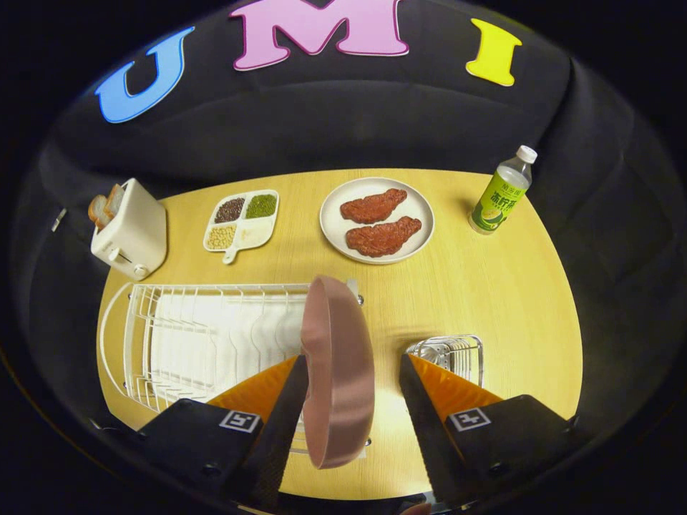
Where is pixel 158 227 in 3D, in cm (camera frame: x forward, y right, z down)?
(41.3, -42.8, -8.4)

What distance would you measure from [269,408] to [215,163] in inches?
24.58

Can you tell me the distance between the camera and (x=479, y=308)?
31.7 cm

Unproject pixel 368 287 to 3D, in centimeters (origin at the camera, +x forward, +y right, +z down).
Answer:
(35.3, 3.8, 5.3)

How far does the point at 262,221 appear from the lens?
434 mm

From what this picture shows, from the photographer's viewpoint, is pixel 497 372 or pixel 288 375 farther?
pixel 497 372

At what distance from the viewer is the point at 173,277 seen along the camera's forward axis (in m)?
0.392

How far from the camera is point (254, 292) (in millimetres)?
349

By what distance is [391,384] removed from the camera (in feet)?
0.891

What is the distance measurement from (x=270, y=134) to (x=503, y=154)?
25.90 inches

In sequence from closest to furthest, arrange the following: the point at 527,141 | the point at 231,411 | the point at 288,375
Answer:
1. the point at 231,411
2. the point at 288,375
3. the point at 527,141

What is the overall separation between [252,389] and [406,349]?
24.6 cm

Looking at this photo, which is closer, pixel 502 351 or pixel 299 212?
pixel 502 351

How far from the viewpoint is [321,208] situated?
409mm

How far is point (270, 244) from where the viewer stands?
16.24 inches

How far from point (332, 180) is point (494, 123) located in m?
0.482

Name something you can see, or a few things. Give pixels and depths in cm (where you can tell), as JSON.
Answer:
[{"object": "plate", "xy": [337, 373]}, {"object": "bottle", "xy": [502, 191], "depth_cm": 29.2}, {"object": "white dish rack", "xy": [195, 343], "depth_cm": 31.0}, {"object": "toaster", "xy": [130, 228]}, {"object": "small wire basket", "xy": [455, 356]}]

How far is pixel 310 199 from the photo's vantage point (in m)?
0.464
